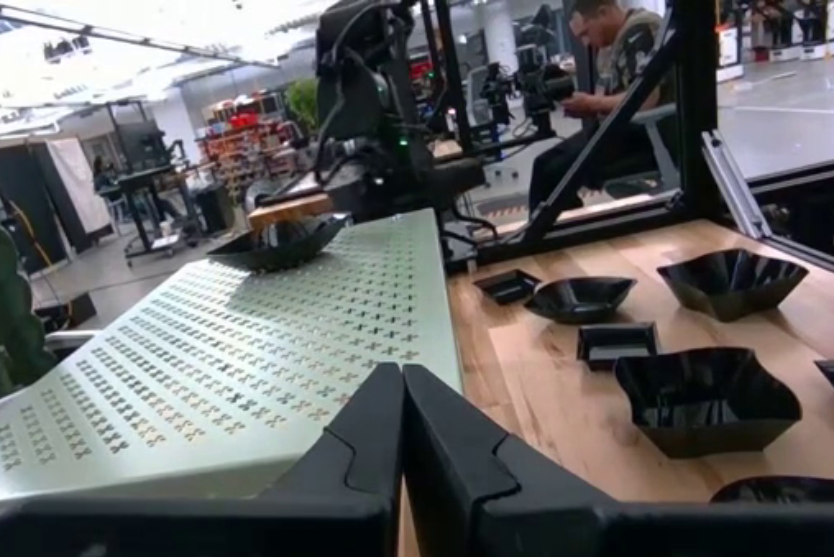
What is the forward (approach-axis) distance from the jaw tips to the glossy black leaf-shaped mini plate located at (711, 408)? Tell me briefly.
Around 28.4cm to go.
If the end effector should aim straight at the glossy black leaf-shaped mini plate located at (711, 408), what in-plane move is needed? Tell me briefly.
Move the gripper 28.0cm to the right and 17.7cm down.
